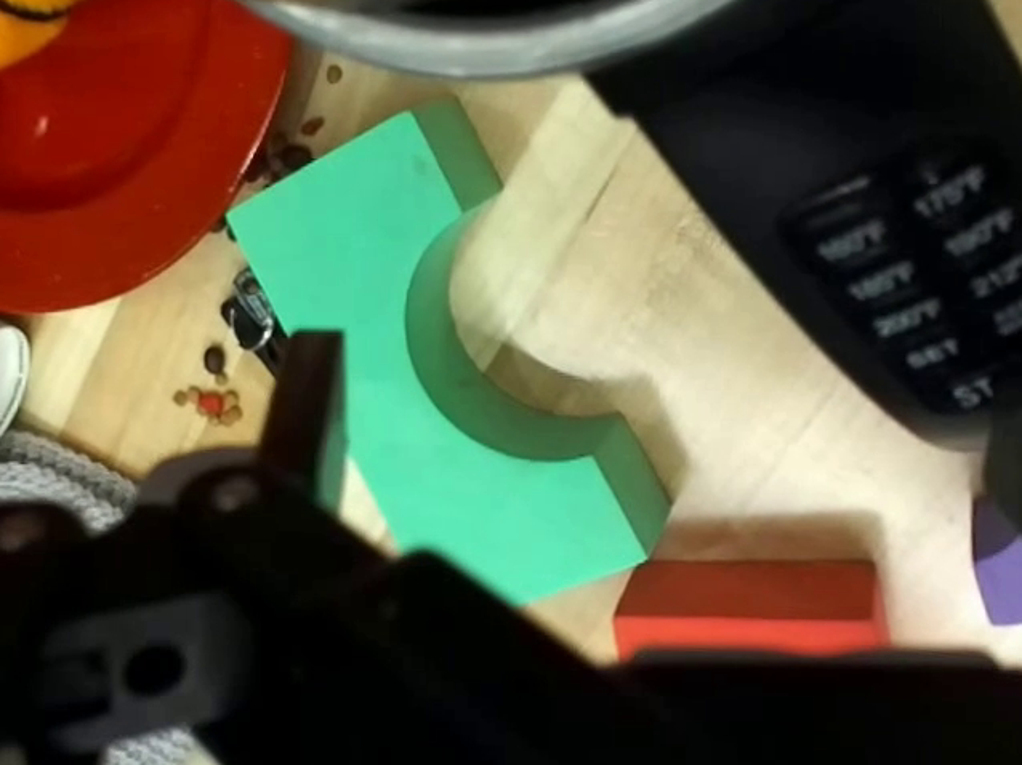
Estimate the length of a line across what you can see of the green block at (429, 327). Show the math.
True size ≈ 15.2 cm
Edges: (335, 150), (568, 587)
Apparent size = √((568 - 335)² + (587 - 150)²) = 495 px
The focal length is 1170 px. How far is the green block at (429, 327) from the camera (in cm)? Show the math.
Distance = focal length × true size / apparent size = 1170 × 15.2 / 495 = 35.9 cm
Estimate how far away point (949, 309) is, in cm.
14.3
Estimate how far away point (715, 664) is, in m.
0.096
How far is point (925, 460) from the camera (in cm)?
35.1
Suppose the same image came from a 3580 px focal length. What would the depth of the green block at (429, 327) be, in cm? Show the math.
Distance = focal length × true size / apparent size = 3580 × 15.2 / 495 = 109.9 cm
